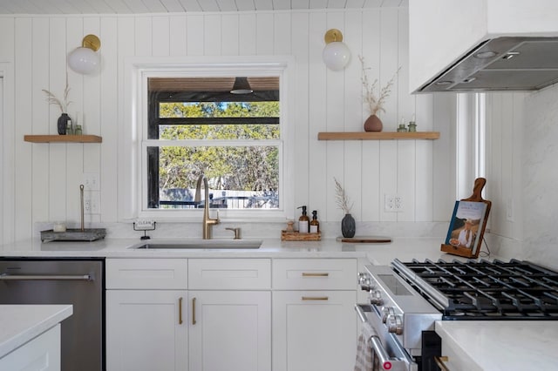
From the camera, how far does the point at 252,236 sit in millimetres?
2891

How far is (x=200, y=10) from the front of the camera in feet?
9.39

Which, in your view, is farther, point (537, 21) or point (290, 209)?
point (290, 209)

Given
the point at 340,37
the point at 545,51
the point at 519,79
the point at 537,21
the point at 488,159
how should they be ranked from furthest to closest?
the point at 340,37
the point at 488,159
the point at 519,79
the point at 545,51
the point at 537,21

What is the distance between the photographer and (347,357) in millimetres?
2334

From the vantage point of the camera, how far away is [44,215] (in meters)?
2.94

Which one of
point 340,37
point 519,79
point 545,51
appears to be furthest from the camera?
point 340,37

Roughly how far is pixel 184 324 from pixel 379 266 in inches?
46.6

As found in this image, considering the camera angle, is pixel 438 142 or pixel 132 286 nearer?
pixel 132 286

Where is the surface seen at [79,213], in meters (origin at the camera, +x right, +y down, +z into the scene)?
(-1.38, 0.20, 2.92)

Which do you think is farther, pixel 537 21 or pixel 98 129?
pixel 98 129

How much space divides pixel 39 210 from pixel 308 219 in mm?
1867

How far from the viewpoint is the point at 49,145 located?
115 inches

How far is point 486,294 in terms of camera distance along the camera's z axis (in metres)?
1.21

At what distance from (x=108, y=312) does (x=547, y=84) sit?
2410 mm

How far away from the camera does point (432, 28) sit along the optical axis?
1426 millimetres

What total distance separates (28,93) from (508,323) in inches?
124

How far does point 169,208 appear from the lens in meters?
3.02

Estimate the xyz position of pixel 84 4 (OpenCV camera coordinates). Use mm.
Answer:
(-1279, -1188, 2768)

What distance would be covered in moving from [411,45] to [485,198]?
3.57ft

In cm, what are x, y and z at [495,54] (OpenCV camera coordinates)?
(62, -37, 120)

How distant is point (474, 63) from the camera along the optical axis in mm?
1282

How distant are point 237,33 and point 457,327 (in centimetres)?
242
